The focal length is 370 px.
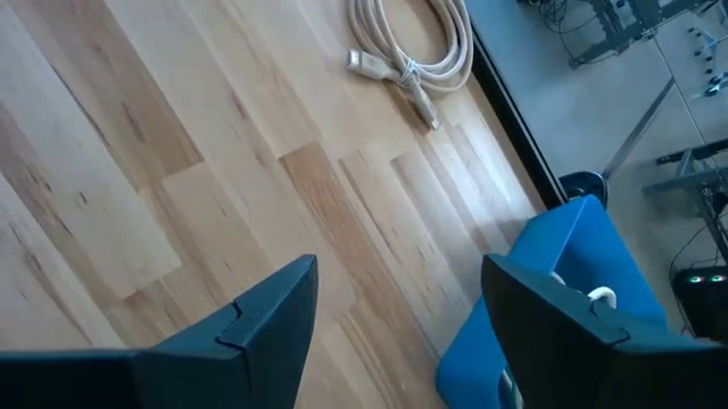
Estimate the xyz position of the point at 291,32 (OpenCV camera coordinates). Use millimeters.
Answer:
(-65, -141, 299)

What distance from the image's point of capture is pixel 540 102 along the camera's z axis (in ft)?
7.436

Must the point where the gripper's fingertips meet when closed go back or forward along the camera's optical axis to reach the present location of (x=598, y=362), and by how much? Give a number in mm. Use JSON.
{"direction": "back", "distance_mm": 48}

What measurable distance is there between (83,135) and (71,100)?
0.069ft

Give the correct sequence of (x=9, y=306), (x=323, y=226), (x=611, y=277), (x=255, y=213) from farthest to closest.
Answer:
(x=611, y=277) → (x=323, y=226) → (x=255, y=213) → (x=9, y=306)

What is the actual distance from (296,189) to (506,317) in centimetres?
20.1

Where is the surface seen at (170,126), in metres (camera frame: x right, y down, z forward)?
(-0.126, -0.049, 0.228)

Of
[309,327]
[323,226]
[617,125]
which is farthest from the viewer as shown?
[617,125]

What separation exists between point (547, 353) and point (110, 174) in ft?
0.751

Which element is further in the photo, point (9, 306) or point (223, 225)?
point (223, 225)

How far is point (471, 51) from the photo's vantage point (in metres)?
0.399

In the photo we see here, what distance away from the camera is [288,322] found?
7.7 centimetres

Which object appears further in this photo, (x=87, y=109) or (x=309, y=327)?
(x=87, y=109)

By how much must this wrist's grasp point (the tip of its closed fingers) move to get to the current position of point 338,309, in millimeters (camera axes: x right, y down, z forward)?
(-34, 56, 154)

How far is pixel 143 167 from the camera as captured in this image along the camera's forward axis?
0.704 feet

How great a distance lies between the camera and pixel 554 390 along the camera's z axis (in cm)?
7.3

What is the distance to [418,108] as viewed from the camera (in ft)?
1.160

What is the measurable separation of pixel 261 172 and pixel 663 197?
3.675 metres

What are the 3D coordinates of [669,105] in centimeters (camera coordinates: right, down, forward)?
(286.6, -97.3, 351.5)

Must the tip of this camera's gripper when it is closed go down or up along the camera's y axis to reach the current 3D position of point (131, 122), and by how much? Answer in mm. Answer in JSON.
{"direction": "up", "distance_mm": 68}

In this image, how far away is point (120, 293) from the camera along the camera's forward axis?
0.194 metres

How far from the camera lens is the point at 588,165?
7.988 feet

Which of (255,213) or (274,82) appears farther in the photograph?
(274,82)

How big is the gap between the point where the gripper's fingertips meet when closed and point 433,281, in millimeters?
221

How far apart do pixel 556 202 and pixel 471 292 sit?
0.184m

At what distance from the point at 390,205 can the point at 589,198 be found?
0.215 metres

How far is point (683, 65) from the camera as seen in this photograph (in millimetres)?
3720
